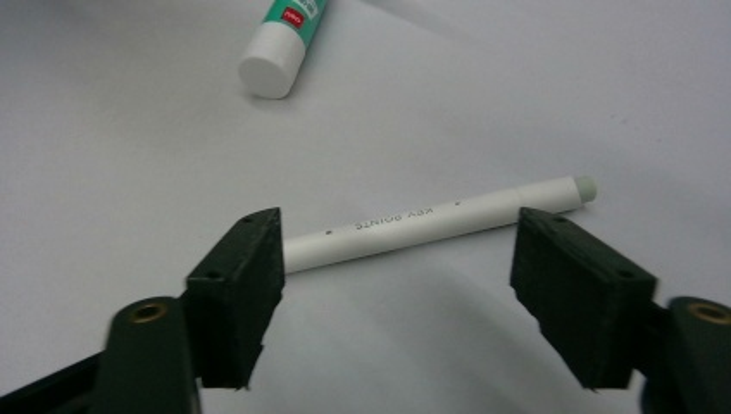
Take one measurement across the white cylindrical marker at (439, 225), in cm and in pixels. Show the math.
Actual span ≈ 1.1 cm
Edges: (436, 208), (442, 238)
Span in pixels = √((442 - 436)² + (238 - 208)²) = 31 px
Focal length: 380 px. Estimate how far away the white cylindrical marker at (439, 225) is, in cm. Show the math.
Depth = focal length · actual span / span in pixels = 380 · 1.1 / 31 = 13.5 cm
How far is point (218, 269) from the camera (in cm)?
6.7
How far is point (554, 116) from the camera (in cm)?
16.9
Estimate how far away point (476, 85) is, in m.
0.18
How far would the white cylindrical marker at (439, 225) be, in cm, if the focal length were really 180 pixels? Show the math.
Depth = focal length · actual span / span in pixels = 180 · 1.1 / 31 = 6.4 cm
